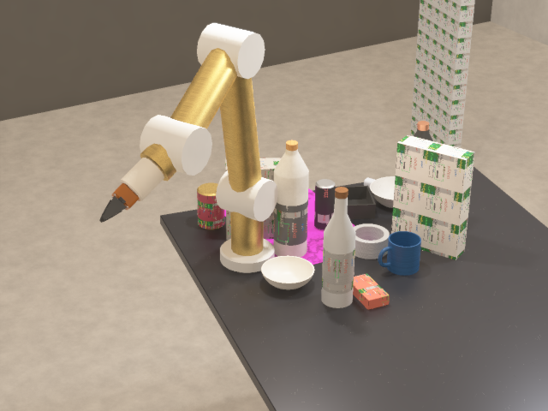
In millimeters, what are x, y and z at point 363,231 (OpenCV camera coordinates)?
(237, 69, 2960)

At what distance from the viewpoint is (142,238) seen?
4.816m

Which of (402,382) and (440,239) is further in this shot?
(440,239)

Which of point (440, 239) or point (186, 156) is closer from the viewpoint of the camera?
point (186, 156)

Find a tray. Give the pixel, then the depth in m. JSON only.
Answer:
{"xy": [360, 203], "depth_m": 3.167}

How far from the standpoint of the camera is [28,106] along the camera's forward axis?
5966 millimetres

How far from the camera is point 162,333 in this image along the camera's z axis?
4180 millimetres

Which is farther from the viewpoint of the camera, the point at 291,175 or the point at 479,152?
the point at 479,152

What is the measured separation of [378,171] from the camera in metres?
5.419

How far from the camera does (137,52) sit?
20.255 feet

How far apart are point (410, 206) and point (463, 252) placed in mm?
188

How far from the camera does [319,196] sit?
9.786ft

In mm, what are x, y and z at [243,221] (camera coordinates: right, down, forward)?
(-76, 40, 2791)

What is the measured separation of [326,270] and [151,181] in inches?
20.68

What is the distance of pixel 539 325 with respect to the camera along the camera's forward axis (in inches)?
103.70

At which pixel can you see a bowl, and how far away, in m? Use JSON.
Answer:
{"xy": [288, 271], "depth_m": 2.825}

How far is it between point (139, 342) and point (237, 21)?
2801 mm

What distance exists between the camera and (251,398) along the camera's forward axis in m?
3.837

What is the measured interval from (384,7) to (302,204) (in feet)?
14.227
